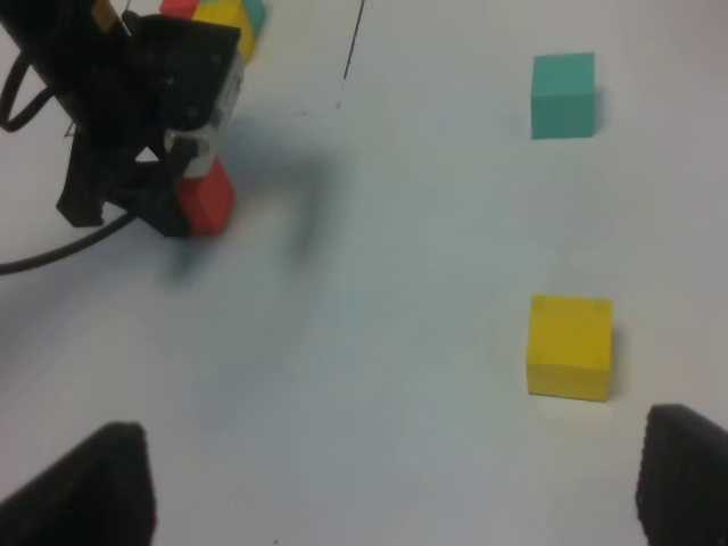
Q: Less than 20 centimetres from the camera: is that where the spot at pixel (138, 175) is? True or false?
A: false
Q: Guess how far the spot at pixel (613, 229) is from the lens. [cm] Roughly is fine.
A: The depth is 43 centimetres.
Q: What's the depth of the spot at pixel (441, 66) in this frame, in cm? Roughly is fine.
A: The camera is 56 centimetres from the spot at pixel (441, 66).
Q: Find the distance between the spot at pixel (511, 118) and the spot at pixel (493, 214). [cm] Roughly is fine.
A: They're about 9 centimetres apart.
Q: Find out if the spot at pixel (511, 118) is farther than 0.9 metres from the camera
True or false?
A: false
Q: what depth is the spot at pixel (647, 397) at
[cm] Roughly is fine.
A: Somewhere near 36 centimetres.
